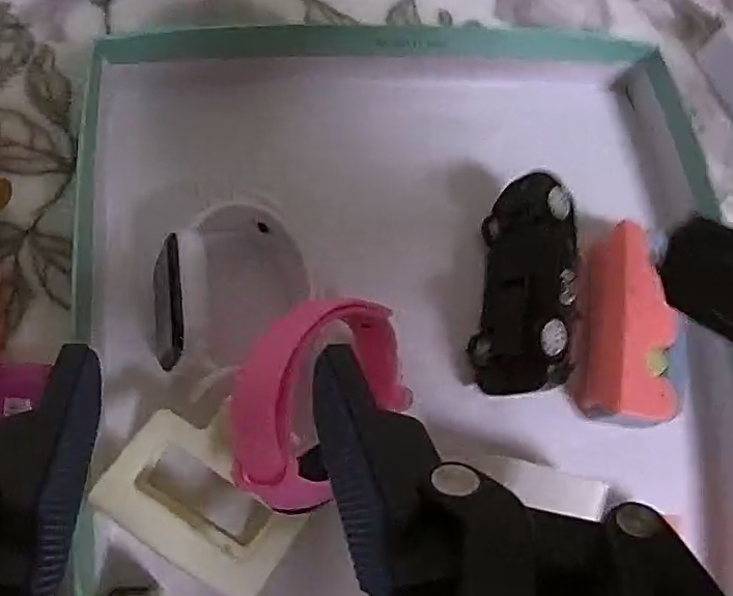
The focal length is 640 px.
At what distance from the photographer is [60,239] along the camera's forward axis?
196mm

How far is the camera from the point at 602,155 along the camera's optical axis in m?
0.25

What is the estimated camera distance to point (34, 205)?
0.20m

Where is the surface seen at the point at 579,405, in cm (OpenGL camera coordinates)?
(7.8, -4.0, -22.0)

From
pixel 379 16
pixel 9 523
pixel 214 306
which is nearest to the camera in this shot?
pixel 9 523

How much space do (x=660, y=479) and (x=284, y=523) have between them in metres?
0.15

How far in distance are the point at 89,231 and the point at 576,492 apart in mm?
170

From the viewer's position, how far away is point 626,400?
0.20 metres

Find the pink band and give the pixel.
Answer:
(288,379)

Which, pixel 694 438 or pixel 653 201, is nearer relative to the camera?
pixel 694 438

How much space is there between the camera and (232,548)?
0.513ft

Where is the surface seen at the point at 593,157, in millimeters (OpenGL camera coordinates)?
(98, 54, -252)

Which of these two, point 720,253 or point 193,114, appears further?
point 193,114

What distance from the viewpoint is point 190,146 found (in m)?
0.21

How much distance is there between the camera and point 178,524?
0.502ft

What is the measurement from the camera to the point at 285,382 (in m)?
0.15

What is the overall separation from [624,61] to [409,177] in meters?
0.12

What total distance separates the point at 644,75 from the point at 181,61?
0.20 metres
